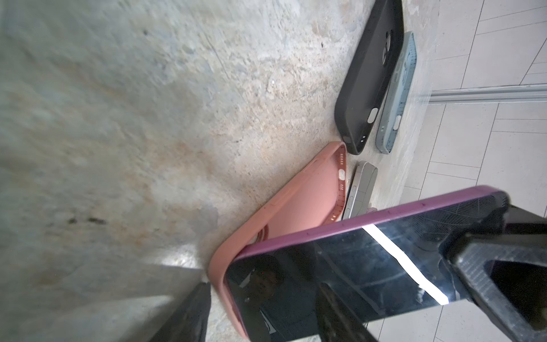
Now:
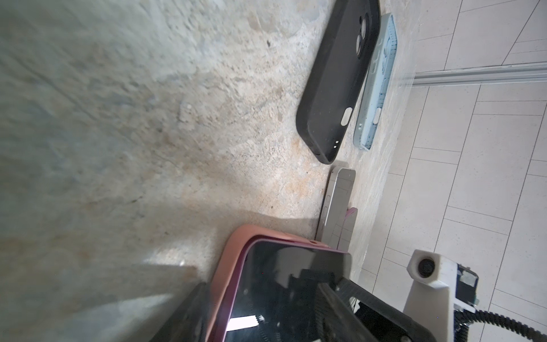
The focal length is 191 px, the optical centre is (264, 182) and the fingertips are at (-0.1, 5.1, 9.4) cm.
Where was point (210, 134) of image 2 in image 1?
[281, 105]
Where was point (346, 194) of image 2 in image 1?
[370, 186]
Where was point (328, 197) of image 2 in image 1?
[354, 188]
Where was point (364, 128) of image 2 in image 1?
[386, 132]
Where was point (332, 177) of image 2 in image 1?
[358, 170]
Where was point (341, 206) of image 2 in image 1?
[364, 198]
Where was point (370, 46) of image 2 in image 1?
[394, 57]
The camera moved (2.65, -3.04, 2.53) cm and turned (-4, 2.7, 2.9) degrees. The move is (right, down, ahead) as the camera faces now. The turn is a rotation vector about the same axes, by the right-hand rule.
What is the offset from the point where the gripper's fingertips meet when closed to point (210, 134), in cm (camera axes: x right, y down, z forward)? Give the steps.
In image 1: (281, 105)
Lens distortion: small
Without the rotation = (281, 105) rotated by (4, -2.7, -2.9) degrees = (268, 89)
Parallax in x = 268 - 210 = 58 px
Pixels from centre = 268 - 264 = 4 px
Depth = (focal length · move right - pixels from centre · move ahead) / parallax = (191 · 2.65 - 4 · 2.53) / 58 = (506.15 - 10.12) / 58 = 496.03 / 58 = 8.6 cm
Right of the camera ≈ -2.4 cm
Down from the camera ≈ -2.0 cm
From the fingertips = (right, down, depth) - fingertips = (-2.4, -2.0, 8.6) - (-0.1, 5.1, 9.4) = (-2.3, -7.1, -0.8) cm
Would closing now pinch that exact spot? no
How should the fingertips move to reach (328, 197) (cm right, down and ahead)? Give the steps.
In image 1: (354, 188)
Lens distortion: small
Without the rotation = (354, 188) rotated by (4, -2.7, -2.9) degrees = (343, 170)
Parallax in y = 170 - 197 = -27 px
Pixels from centre = 170 - 182 = -12 px
Depth = (focal length · move down - pixels from centre · move ahead) / parallax = (191 · (-3.04) - (-12) · 2.53) / (-27) = (-580.64 - (-30.36)) / (-27) = -550.28 / (-27) = 20.4 cm
Right of the camera = (x - centre x) · depth / focal length = (328 - 264) · 20.4 / 191 = 6.8 cm
Down from the camera = (y - centre y) · depth / focal length = (197 - 182) · 20.4 / 191 = 1.6 cm
From the fingertips = (right, down, depth) - fingertips = (6.8, 1.6, 20.4) - (-0.1, 5.1, 9.4) = (6.9, -3.5, 11.0) cm
Would closing now pinch that exact spot? no
